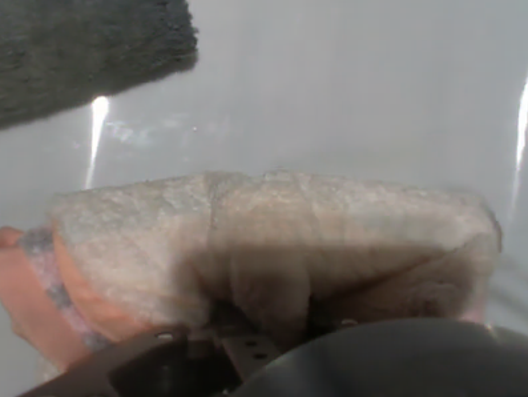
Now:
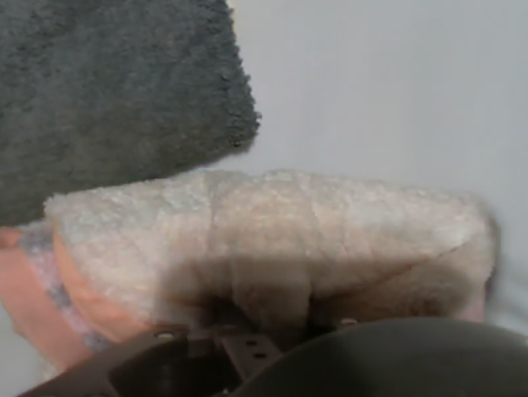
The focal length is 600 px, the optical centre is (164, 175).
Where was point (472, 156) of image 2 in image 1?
[396, 74]
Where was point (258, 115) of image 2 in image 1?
[195, 30]
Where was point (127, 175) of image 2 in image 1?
[78, 83]
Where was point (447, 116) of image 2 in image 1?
[373, 38]
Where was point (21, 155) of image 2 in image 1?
out of view
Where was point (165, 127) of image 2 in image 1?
[111, 38]
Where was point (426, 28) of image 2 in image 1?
out of view
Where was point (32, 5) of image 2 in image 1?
out of view
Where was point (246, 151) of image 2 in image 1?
[191, 68]
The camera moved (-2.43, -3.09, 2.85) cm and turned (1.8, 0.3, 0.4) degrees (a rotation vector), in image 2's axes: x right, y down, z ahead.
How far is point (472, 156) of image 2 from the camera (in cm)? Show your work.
Match in image 1: (396, 74)
Lens distortion: small
Corrected for the turn = (396, 74) rotated by (-1.8, -0.3, -0.4) degrees = (391, 92)
Shift in x = 391 - 472 = -81 px
Pixels from centre = 391 - 164 = 227 px
Depth = (focal length * move right - pixels from centre * move ahead) / shift = (600 * (-2.43) - 227 * 2.85) / (-81) = (-1458 - 646.95) / (-81) = -2104.95 / (-81) = 26.0 cm
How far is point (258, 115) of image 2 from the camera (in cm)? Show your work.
Match in image 1: (195, 30)
Lens distortion: small
Corrected for the turn = (195, 30) rotated by (-1.8, -0.3, -0.4) degrees = (191, 50)
Shift in x = 191 - 258 = -67 px
Pixels from centre = 191 - 164 = 27 px
Depth = (focal length * move right - pixels from centre * move ahead) / shift = (600 * (-2.43) - 27 * 2.85) / (-67) = (-1458 - 76.95) / (-67) = -1534.95 / (-67) = 22.9 cm
